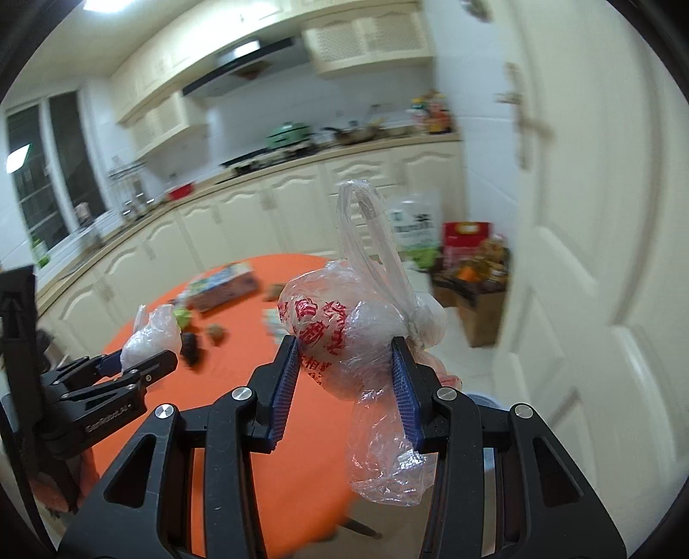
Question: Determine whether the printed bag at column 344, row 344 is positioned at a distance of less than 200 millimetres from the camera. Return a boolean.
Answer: true

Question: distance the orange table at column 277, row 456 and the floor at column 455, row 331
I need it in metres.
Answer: 1.075

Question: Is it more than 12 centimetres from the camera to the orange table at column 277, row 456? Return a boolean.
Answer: true

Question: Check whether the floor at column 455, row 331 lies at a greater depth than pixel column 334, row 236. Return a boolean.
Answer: false

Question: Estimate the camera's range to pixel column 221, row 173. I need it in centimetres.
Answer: 196.5

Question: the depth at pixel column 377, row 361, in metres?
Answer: 0.113

